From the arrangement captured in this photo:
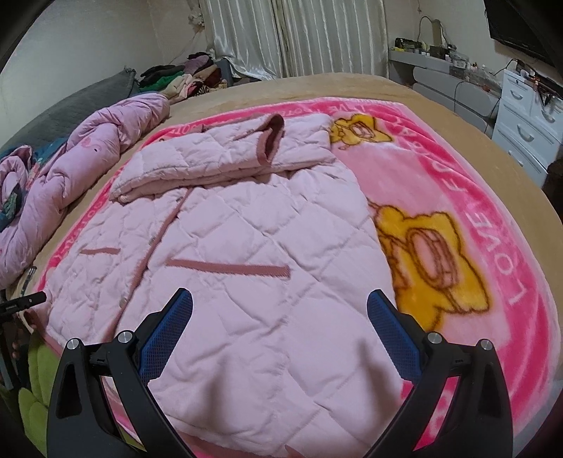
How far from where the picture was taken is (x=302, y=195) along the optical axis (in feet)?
0.89

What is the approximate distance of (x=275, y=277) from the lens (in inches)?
7.49

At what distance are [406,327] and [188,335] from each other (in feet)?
0.53

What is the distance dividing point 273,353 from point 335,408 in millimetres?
62

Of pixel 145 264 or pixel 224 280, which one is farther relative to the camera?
pixel 145 264

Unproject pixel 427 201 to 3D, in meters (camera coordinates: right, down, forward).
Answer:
(0.215, -0.044, 0.262)

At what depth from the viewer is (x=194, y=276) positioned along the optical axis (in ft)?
0.67

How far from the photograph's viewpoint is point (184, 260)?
0.22 m

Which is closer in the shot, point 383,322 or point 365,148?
point 383,322

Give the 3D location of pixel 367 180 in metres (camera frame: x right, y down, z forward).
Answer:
(0.140, -0.082, 0.320)

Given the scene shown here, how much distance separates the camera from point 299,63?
1.99 m

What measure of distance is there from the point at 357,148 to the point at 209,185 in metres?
0.29

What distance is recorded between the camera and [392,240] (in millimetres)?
233

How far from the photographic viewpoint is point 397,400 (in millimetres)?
100

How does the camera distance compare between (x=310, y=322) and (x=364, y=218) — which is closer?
(x=310, y=322)

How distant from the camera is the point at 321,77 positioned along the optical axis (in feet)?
3.79

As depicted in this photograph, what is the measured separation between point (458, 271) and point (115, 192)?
2.043 feet

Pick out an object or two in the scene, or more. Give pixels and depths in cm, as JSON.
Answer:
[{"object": "quilted coat", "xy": [246, 247], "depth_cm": 22.4}]
